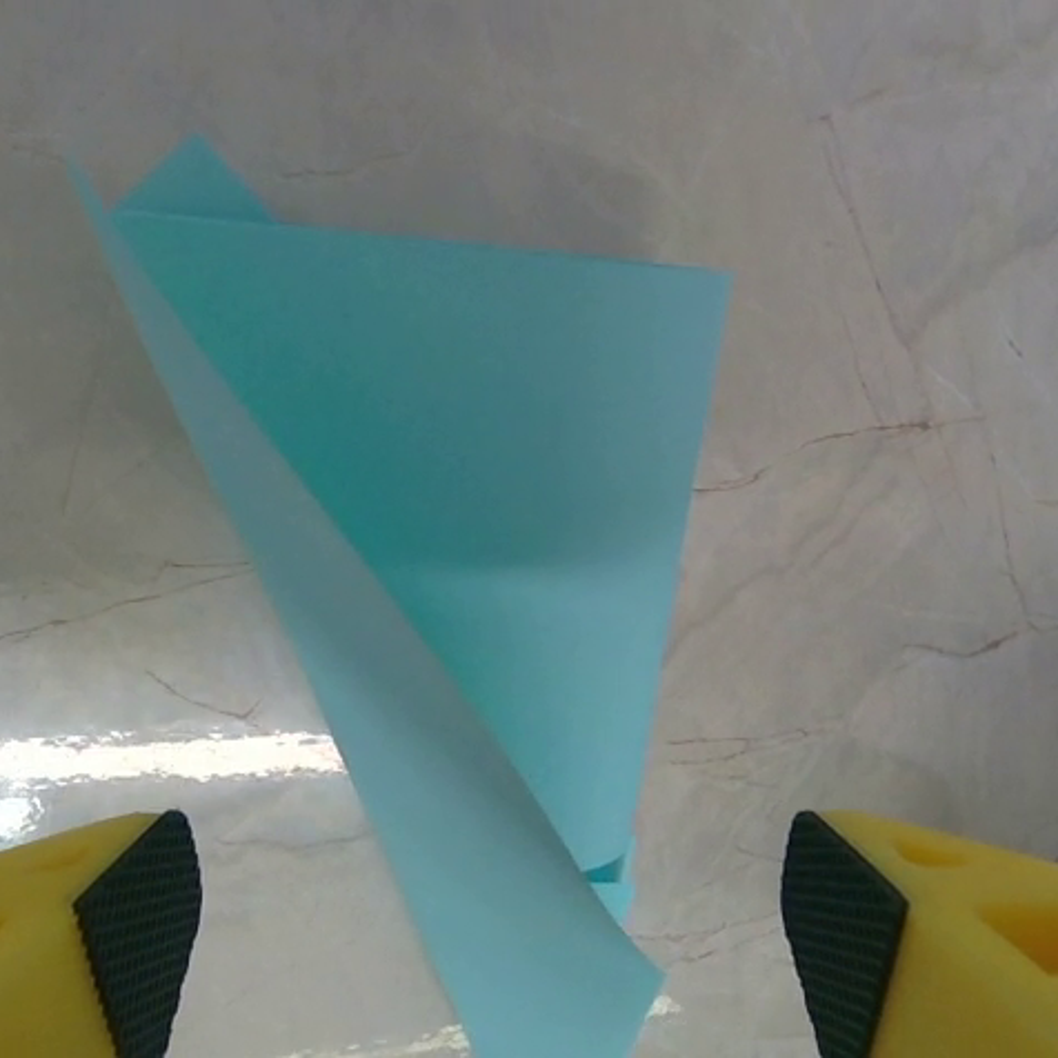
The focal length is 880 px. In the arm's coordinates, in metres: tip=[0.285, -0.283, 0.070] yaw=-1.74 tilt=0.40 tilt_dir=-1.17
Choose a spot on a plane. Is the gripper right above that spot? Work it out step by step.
Plane: pixel (494, 503)
Where the gripper would land: (378, 675)
Offset right in the image ~ 0.019 m
Offset up in the image ~ 0.027 m
Image right, in the arm's axes = (cos(yaw), sin(yaw)) = (cos(-1.74), sin(-1.74)) = (-0.168, -0.986)
Image up, in the arm's axes = (-sin(yaw), cos(yaw)) = (0.986, -0.168)
Move = offset right * image right + offset up * image up = 0.019 * (-0.168, -0.986) + 0.027 * (0.986, -0.168) = (0.023, -0.023) m
New position = tip + move = (0.285, -0.283) + (0.023, -0.023) = (0.308, -0.306) m
Distance to move = sqrt(0.023**2 + (-0.023)**2) = 0.033 m
Lined up (within 0.02 m)? 0.033 >= 0.02, so no
